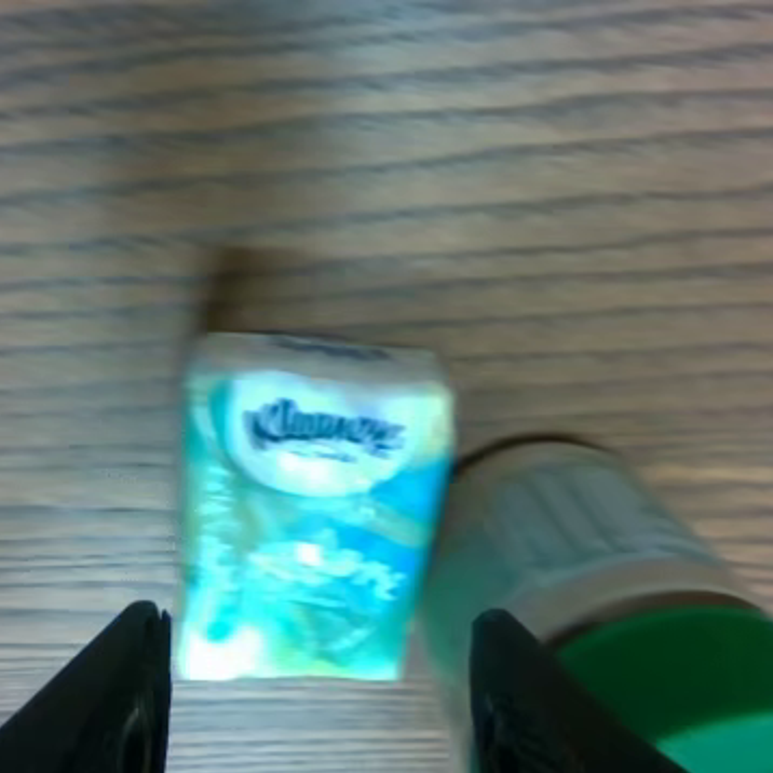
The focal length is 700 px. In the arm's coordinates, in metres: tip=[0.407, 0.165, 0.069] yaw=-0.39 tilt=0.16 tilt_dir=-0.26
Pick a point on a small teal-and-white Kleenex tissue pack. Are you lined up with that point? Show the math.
Small teal-and-white Kleenex tissue pack: at (318, 435)
Where the gripper would land: (305, 486)
Offset right in the picture: about 0.002 m
Offset up in the picture: about 0.011 m
Picture right, in the arm's axes = (cos(yaw), sin(yaw)) = (cos(-0.39), sin(-0.39)) = (0.925, -0.380)
Picture up, in the arm's axes = (-sin(yaw), cos(yaw)) = (0.380, 0.925)
Move = offset right * picture right + offset up * picture up = 0.002 * (0.925, -0.380) + 0.011 * (0.380, 0.925) = (0.006, 0.009) m
Target = tip + move = (0.407, 0.165) + (0.006, 0.009) = (0.413, 0.174) m
Length of the move = sqrt(0.006^2 + 0.009^2) = 0.011 m
Lined up (within 0.02 m)? 0.011 < 0.02, so yes
